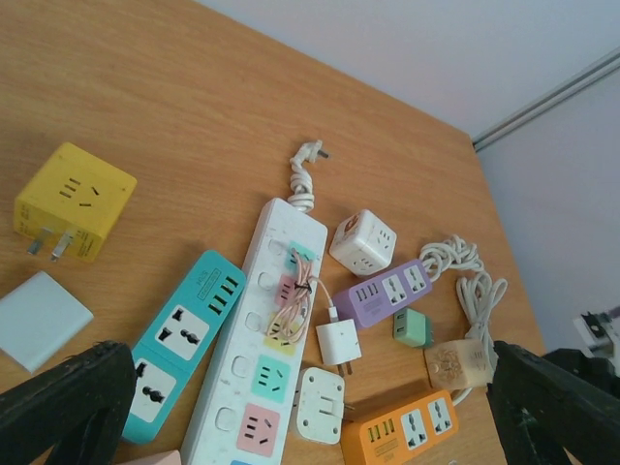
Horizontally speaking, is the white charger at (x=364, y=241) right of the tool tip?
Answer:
Yes
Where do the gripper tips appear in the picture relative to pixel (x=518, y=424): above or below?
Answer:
The gripper tips appear above pixel (x=518, y=424) in the picture.
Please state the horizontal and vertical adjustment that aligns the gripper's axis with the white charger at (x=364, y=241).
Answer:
Move 6 cm right and 13 cm down.
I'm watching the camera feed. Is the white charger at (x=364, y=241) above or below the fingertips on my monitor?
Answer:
The white charger at (x=364, y=241) appears above the fingertips in the image.
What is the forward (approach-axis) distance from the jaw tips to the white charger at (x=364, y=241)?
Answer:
Close to 32 cm.
